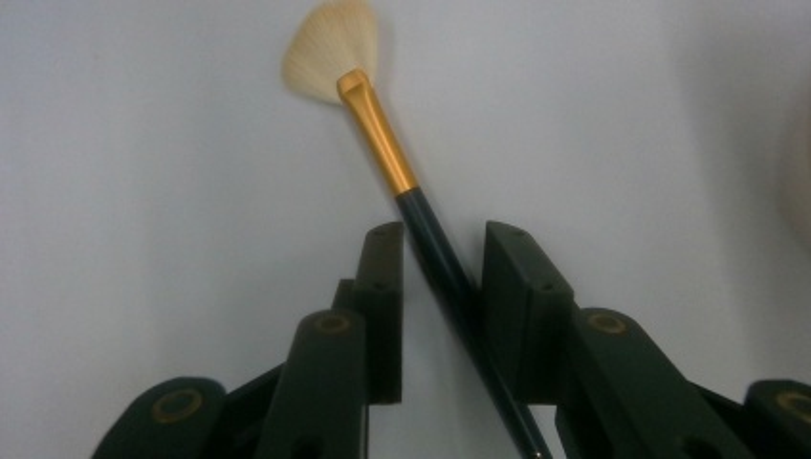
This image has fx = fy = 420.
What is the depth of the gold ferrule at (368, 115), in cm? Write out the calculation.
True size ≈ 3.5 cm
Opposite edges: (347, 73), (405, 189)
Apparent size = √((405 - 347)² + (189 - 73)²) = 130 px
Distance from the camera = focal length × true size / apparent size = 420 × 3.5 / 130 = 11.3 cm
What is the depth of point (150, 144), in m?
0.117
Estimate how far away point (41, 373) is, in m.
0.112
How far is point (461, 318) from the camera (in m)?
0.109
